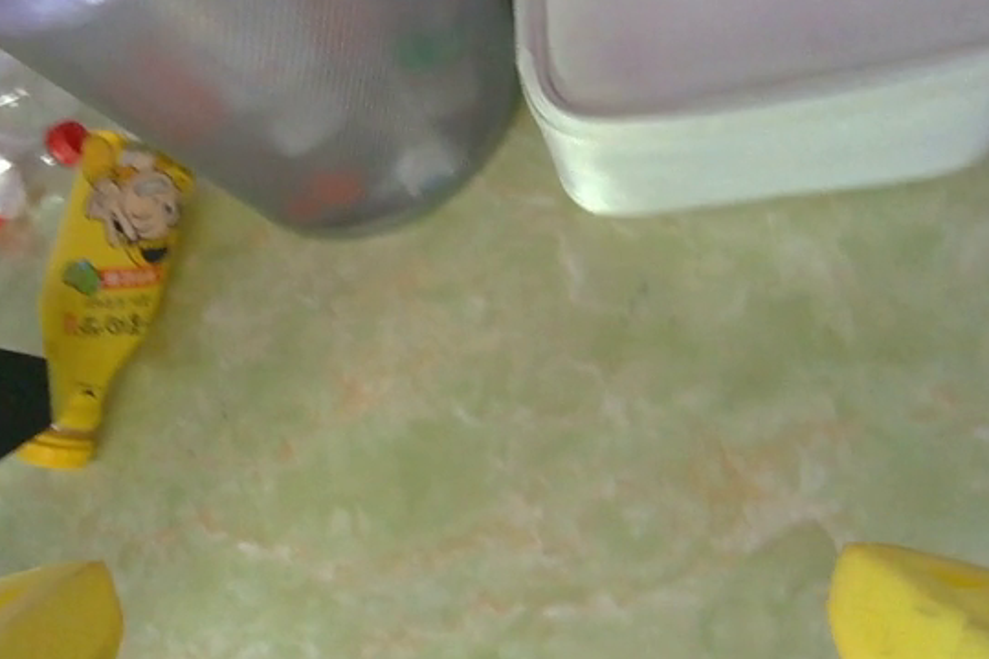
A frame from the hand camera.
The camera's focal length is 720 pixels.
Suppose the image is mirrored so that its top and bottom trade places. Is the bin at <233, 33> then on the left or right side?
Left.
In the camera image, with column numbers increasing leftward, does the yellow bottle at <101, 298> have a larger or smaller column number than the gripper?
Larger.
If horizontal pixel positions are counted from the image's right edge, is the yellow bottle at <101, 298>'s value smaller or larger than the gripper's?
Larger.
